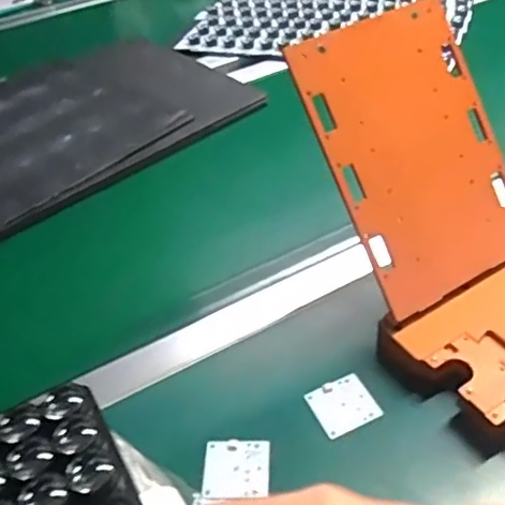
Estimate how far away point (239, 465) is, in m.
0.449
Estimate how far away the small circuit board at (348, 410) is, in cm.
48.4
